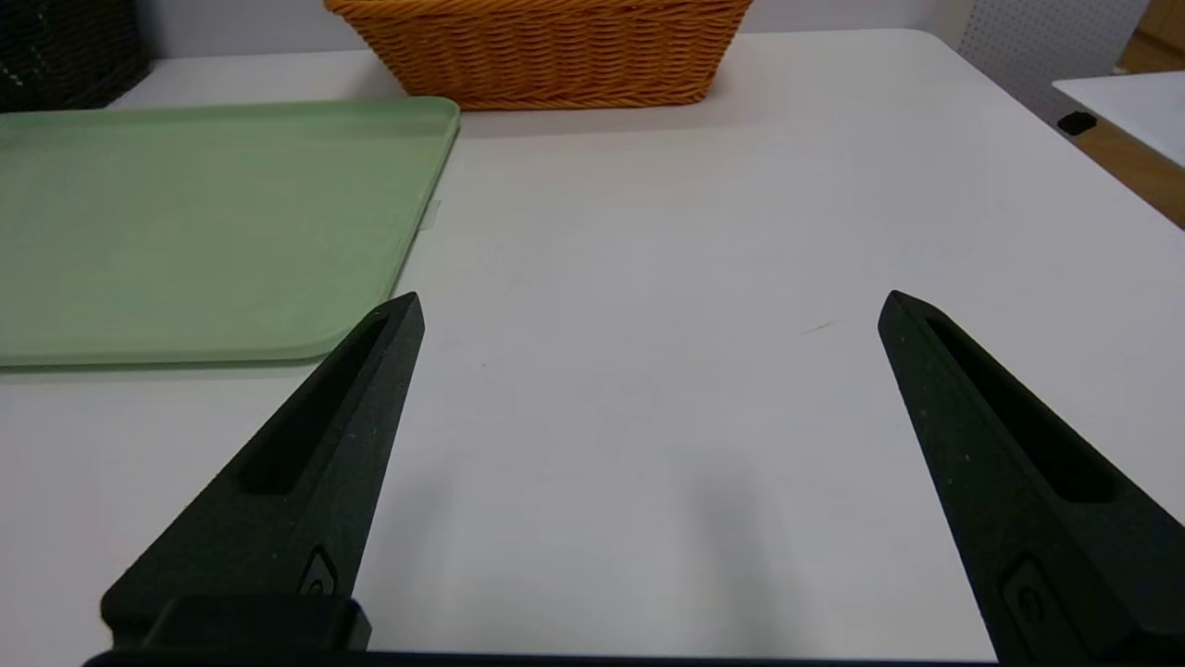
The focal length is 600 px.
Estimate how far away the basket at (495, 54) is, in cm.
41.4
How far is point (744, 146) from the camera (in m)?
0.397
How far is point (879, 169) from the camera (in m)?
0.365
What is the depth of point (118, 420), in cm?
23.5
